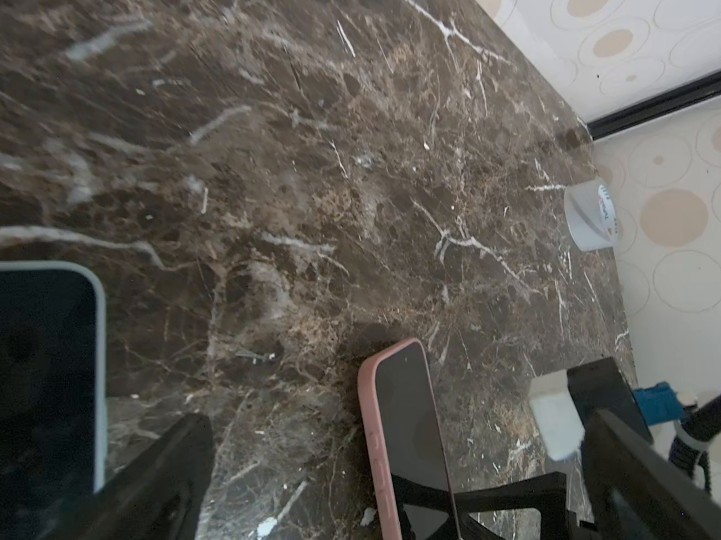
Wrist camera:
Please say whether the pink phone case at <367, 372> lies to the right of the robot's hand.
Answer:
Nope.
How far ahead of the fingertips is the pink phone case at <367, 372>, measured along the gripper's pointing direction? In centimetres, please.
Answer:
8.7 centimetres along the approach axis.
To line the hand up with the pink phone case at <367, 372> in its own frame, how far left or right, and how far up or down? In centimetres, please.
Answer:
The gripper should go 1.5 centimetres to the left and 7.4 centimetres down.
